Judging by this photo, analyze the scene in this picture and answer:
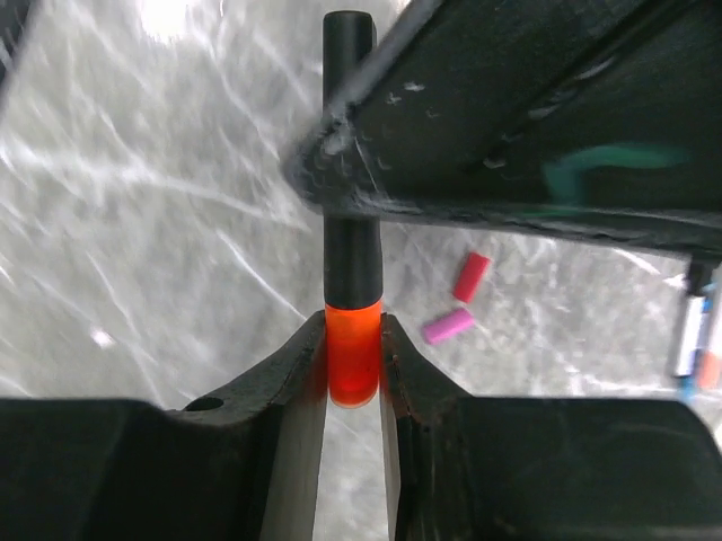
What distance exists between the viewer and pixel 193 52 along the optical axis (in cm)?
20.6

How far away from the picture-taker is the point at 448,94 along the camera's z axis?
7.3 centimetres

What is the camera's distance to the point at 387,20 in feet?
0.74

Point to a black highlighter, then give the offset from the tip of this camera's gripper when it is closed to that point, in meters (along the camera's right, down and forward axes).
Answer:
[350, 254], offset (0.000, -0.022, -0.031)

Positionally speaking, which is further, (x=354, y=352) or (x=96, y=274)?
(x=96, y=274)

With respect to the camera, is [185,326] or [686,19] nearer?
[686,19]

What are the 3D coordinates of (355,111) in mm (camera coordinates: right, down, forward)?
(-2, -28, 79)

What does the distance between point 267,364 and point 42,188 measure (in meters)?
0.18

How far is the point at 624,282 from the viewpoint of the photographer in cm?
31.6

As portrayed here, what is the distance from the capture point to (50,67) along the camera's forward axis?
19.3 centimetres

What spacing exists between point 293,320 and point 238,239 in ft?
0.18

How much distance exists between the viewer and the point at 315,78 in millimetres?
223

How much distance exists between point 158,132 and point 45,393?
14.8 centimetres

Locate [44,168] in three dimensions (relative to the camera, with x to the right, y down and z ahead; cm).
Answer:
(-15.0, -4.6, 20.2)

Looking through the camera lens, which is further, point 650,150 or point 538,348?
point 538,348

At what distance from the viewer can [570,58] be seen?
0.217 feet

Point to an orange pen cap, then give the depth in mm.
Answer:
(352, 354), 105 mm

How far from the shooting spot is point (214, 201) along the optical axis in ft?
0.74
